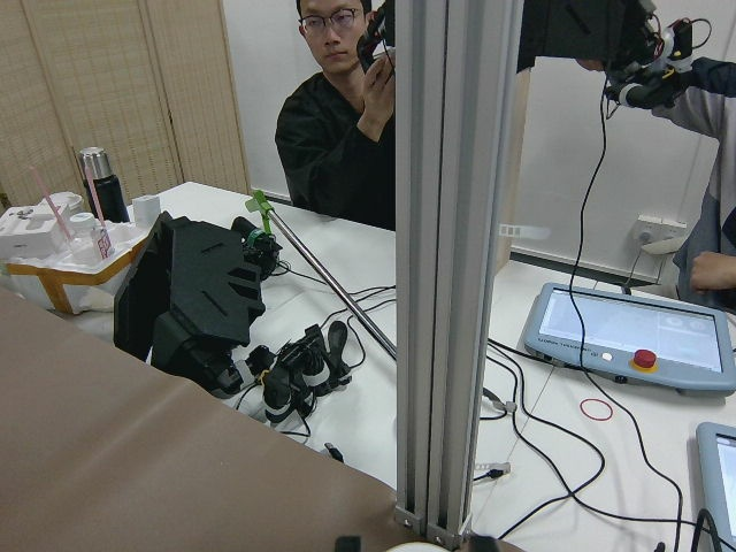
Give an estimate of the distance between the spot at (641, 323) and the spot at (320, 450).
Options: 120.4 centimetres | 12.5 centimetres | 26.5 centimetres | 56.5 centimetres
56.5 centimetres
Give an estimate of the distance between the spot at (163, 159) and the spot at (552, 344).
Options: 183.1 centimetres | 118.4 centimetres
183.1 centimetres
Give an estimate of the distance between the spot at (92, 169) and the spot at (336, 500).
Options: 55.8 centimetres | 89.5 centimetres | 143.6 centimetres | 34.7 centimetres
89.5 centimetres
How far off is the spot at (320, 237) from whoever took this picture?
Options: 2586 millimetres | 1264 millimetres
1264 millimetres
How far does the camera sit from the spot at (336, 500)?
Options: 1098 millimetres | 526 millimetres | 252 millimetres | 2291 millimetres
526 millimetres
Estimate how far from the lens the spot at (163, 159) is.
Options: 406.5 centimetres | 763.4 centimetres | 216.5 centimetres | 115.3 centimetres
216.5 centimetres
